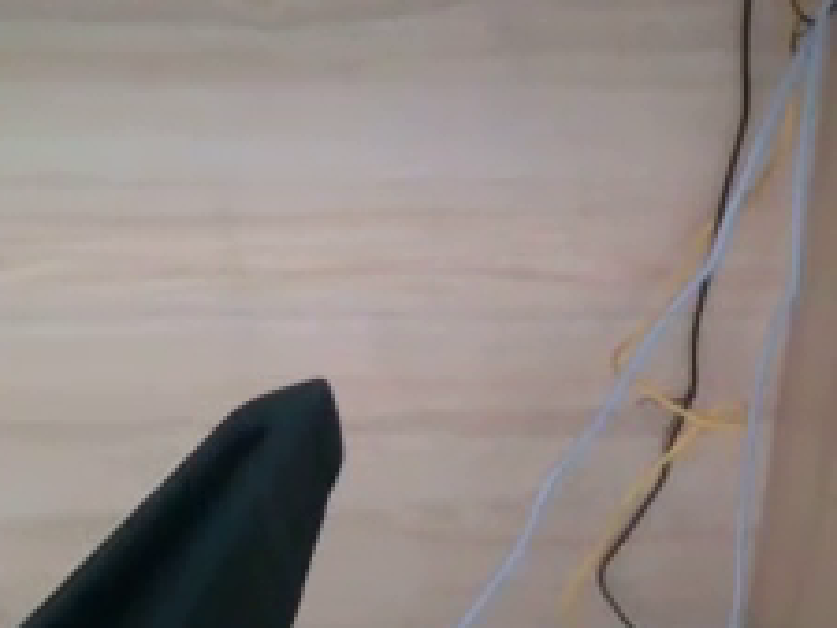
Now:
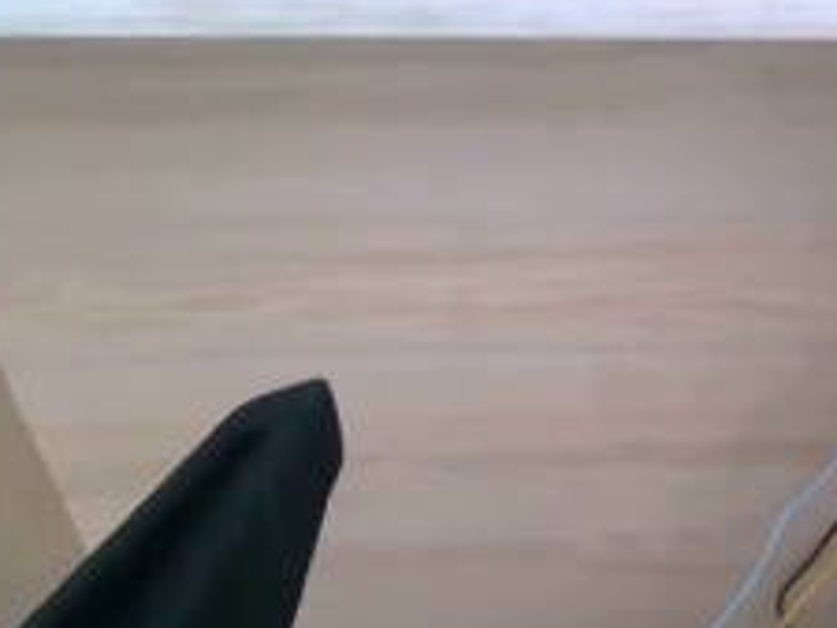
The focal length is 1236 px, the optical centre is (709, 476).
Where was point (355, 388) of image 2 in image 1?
[132, 349]
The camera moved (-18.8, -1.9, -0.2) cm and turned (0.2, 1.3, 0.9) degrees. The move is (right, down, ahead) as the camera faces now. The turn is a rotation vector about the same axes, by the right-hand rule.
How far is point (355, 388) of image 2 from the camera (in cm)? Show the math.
In image 1: (132, 349)
Lens distortion: small
With the camera's turn undone = (132, 349) rotated by (-0.2, -1.3, -0.9) degrees = (96, 361)
Parallax in x = 96 − 355 = -259 px
Pixels from centre = 96 − 709 = -613 px
Depth = (focal length × move right − pixels from centre × move ahead) ÷ parallax = (1236 × (-18.8) − (-613) × (-0.2)) ÷ (-259) = (-23236.8 − 122.6) ÷ (-259) = -23359.4 ÷ (-259) = 90.2 cm
